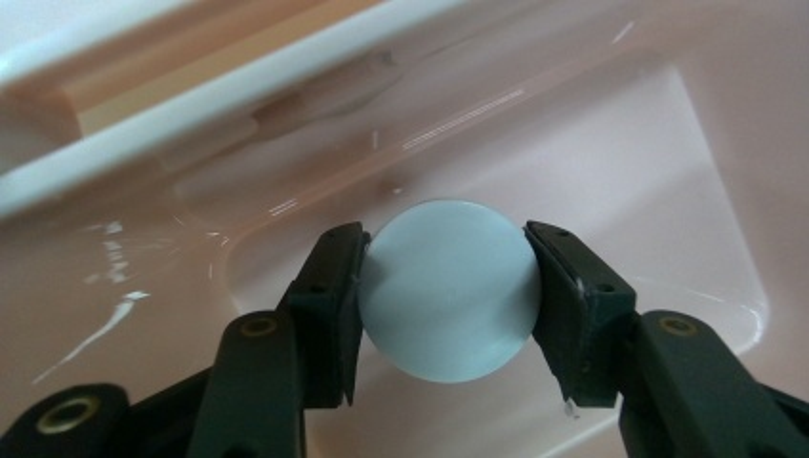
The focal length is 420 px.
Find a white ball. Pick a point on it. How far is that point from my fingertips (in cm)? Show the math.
Where the fingertips would meet: at (440, 256), depth ≈ 11.4 cm
White ball: at (451, 270), depth ≈ 8.8 cm
Forward = object depth - fingertip depth = 8.8 - 11.4 = -2.6 cm
Right of the fingertips ≈ 0.0 cm
Down from the fingertips ≈ 0.1 cm
Distance = √(forward² + right² + down²) = √((-2.6)² + 0.0² + 0.1²) = 2.6 cm
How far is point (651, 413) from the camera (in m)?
0.065
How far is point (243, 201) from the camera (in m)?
0.158
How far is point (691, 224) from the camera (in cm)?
17.8
